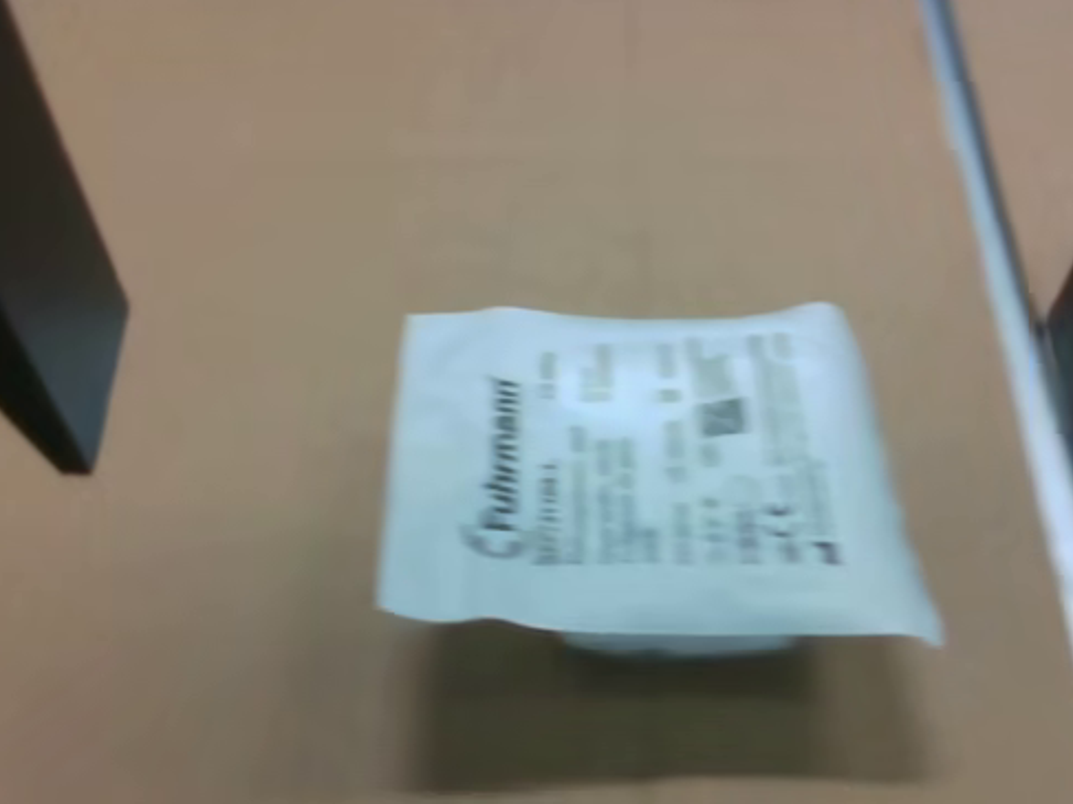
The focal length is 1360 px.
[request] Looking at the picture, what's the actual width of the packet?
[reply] Around 3.4 inches, I'd say.
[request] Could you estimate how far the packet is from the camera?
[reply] About 9.1 inches from the camera.
